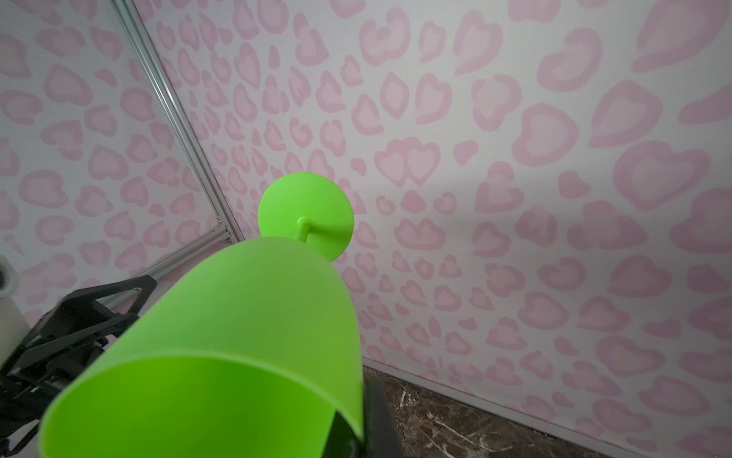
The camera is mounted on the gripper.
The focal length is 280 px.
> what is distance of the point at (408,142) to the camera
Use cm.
46.4
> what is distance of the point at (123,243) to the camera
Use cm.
65.8
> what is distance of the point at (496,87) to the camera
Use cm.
36.9
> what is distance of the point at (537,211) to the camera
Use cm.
40.5
